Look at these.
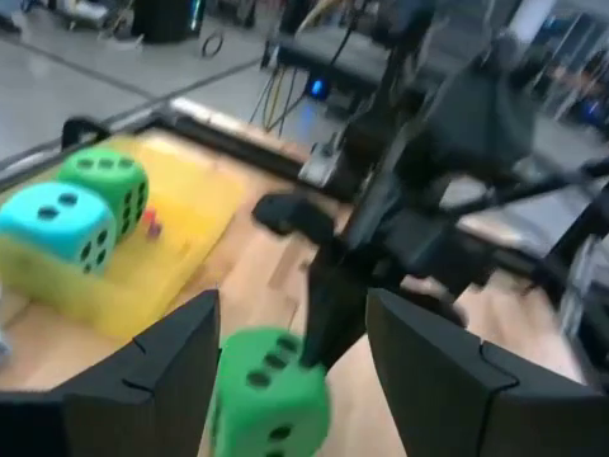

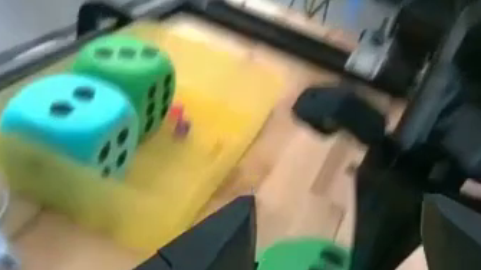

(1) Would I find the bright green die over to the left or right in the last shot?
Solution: left
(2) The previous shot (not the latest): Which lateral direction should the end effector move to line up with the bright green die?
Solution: left
